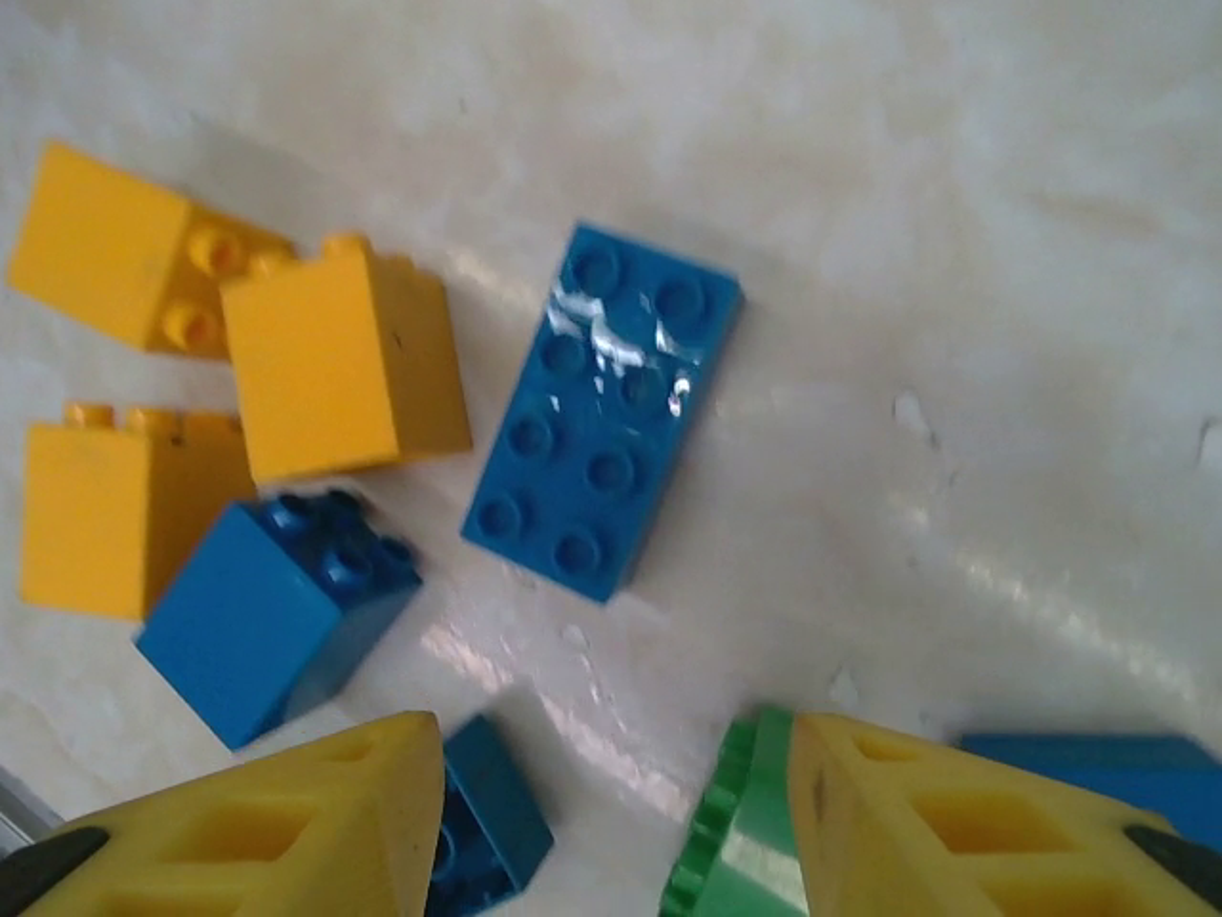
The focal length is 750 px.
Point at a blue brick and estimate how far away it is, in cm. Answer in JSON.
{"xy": [638, 319], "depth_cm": 13.4}
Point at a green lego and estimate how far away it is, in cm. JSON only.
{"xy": [736, 868], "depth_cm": 12.2}
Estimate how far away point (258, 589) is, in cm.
14.2
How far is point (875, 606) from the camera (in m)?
0.145
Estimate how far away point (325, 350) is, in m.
0.137
